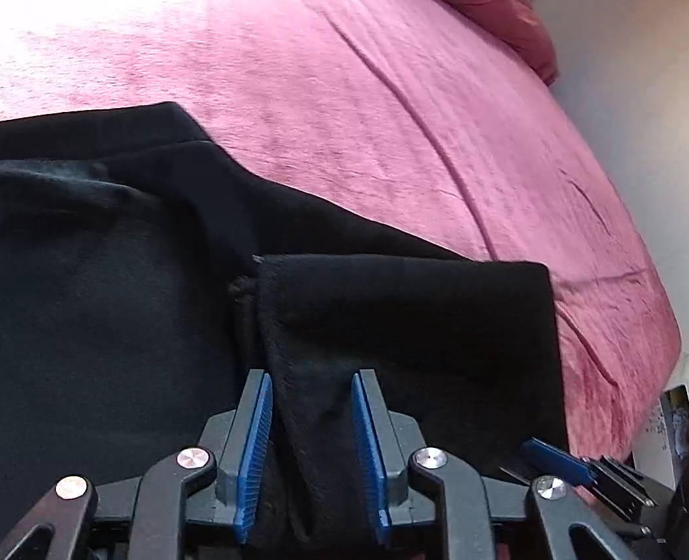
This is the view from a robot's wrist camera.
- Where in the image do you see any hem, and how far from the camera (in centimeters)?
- x=280, y=339, 17.0 cm
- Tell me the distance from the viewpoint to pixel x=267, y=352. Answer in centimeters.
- 16.6 cm
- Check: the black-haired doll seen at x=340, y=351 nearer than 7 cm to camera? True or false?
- I can't tell, because I don't see any black-haired doll.
